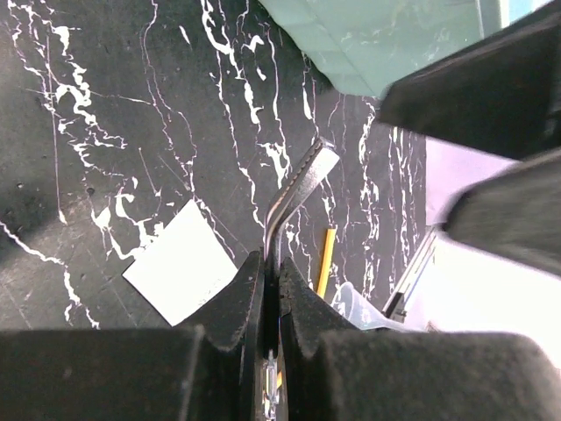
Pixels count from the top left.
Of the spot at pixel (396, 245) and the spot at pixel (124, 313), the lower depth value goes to the spot at pixel (124, 313).
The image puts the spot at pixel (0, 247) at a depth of 14.8 cm.
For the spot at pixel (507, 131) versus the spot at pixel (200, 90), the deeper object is the spot at pixel (200, 90).
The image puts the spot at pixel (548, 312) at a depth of 71.1 cm.
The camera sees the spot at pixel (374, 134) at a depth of 44.6 cm.
